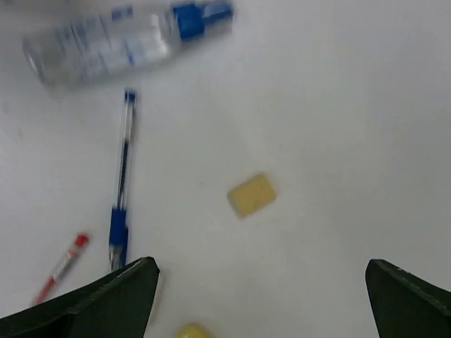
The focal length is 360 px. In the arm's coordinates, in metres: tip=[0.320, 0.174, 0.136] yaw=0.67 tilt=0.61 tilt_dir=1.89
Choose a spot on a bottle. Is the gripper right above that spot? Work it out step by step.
Bottle: pixel (119, 41)
Where the gripper would land: (220, 191)
Gap right in the image ≈ -0.060 m
Gap up in the image ≈ 0.104 m
Image right, in the arm's axes = (cos(yaw), sin(yaw)) = (cos(0.67), sin(0.67)) = (0.784, 0.621)
Image up, in the arm's axes = (-sin(yaw), cos(yaw)) = (-0.621, 0.784)
Move = gap right × image right + gap up × image up = -0.060 × (0.784, 0.621) + 0.104 × (-0.621, 0.784) = (-0.112, 0.044) m
Target = tip + move = (0.320, 0.174) + (-0.112, 0.044) = (0.208, 0.218) m
Distance to move = √((-0.112)² + 0.044²) = 0.120 m
Lined up (within 0.02 m)? 0.120 ≥ 0.02, so no
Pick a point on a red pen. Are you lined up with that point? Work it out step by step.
Red pen: pixel (60, 267)
Where the gripper would land: (220, 191)
Gap right in the image ≈ -0.124 m
Gap up in the image ≈ -0.050 m
Image right, in the arm's axes = (cos(yaw), sin(yaw)) = (cos(0.67), sin(0.67)) = (0.784, 0.621)
Image up, in the arm's axes = (-sin(yaw), cos(yaw)) = (-0.621, 0.784)
Move = gap right × image right + gap up × image up = -0.124 × (0.784, 0.621) + (-0.050) × (-0.621, 0.784) = (-0.066, -0.116) m
Target = tip + move = (0.320, 0.174) + (-0.066, -0.116) = (0.254, 0.058) m
Distance to move = √((-0.066)² + (-0.116)²) = 0.133 m
Lined up (within 0.02 m)? 0.133 ≥ 0.02, so no
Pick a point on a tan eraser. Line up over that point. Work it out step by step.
Tan eraser: pixel (252, 195)
Where the gripper would land: (220, 191)
Gap right in the image ≈ 0.023 m
Gap up in the image ≈ -0.002 m
Image right, in the arm's axes = (cos(yaw), sin(yaw)) = (cos(0.67), sin(0.67)) = (0.784, 0.621)
Image up, in the arm's axes = (-sin(yaw), cos(yaw)) = (-0.621, 0.784)
Move = gap right × image right + gap up × image up = 0.023 × (0.784, 0.621) + (-0.002) × (-0.621, 0.784) = (0.019, 0.013) m
Target = tip + move = (0.320, 0.174) + (0.019, 0.013) = (0.339, 0.187) m
Distance to move = √(0.019² + 0.013²) = 0.023 m
Lined up already (within 0.02 m)? 0.023 ≥ 0.02, so no
